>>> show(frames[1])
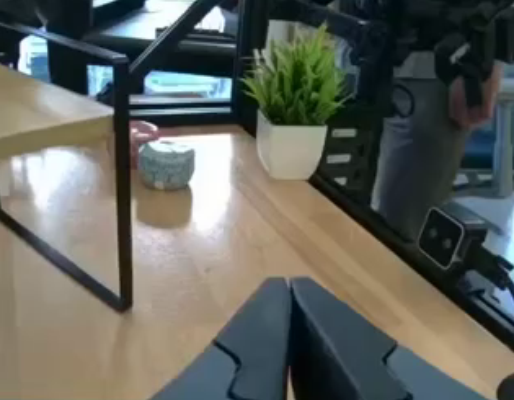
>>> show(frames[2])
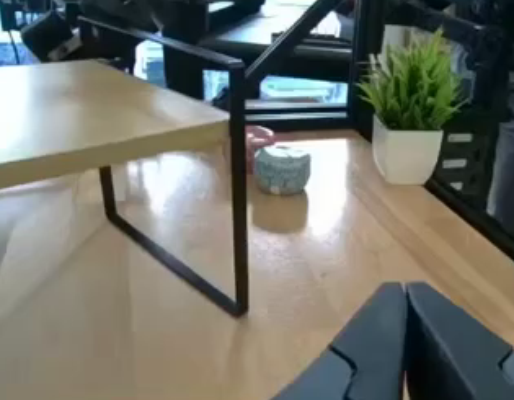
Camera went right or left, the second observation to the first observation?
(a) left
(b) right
b
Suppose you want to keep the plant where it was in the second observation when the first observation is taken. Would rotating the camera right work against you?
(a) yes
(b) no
a
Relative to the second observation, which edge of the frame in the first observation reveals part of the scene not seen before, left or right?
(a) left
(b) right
b
